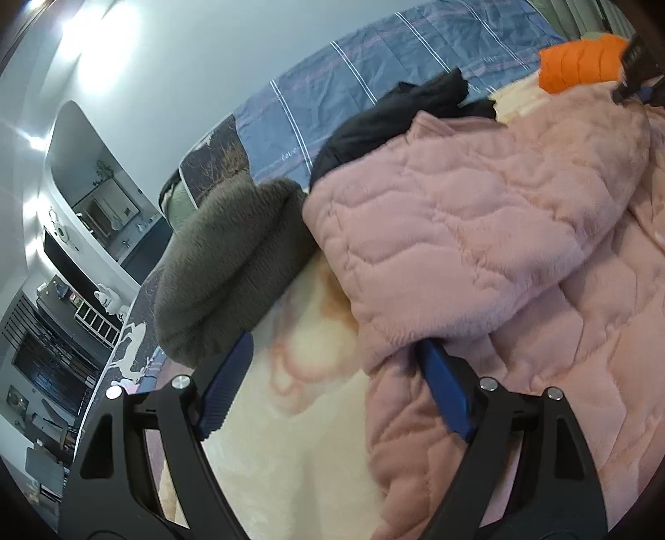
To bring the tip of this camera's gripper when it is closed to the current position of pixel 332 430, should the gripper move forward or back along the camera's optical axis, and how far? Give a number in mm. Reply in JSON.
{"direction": "forward", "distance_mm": 21}

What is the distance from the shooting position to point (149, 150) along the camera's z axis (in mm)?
1165

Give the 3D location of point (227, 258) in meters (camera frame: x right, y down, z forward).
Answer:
(-0.113, -0.005, 0.260)

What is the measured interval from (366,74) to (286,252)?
85.3 cm

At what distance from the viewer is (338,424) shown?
6.05 inches

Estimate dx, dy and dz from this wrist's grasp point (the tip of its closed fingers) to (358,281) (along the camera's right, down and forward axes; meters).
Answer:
(0.015, -0.024, 0.021)

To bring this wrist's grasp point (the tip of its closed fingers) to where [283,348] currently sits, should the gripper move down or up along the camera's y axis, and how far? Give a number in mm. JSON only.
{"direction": "down", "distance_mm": 50}

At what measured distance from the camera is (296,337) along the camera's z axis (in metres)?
0.242

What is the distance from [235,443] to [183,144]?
1452 millimetres

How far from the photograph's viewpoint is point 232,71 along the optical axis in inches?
35.04

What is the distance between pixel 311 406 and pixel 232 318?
161mm

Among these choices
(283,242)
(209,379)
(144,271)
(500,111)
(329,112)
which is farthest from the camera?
(144,271)

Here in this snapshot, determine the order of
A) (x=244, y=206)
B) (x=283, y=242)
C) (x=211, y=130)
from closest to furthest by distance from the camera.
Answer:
(x=244, y=206) < (x=283, y=242) < (x=211, y=130)

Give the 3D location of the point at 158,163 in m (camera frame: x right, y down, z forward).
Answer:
(-1.070, -0.613, 1.210)

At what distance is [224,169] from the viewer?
1.041 meters

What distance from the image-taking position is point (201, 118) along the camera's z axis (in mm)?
1033

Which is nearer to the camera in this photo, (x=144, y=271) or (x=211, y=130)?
(x=211, y=130)

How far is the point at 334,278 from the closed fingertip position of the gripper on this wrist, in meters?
0.139

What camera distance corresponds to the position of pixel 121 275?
210.0 cm

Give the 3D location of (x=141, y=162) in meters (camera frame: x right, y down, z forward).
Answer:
(-1.244, -0.656, 1.220)

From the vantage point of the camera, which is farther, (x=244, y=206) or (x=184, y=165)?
(x=184, y=165)

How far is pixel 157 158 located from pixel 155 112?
0.299 metres

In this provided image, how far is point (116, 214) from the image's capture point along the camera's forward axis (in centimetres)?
257.1

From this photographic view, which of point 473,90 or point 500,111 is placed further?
point 473,90

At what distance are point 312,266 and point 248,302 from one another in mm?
88

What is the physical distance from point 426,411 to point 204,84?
1.450 metres

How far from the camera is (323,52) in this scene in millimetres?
778
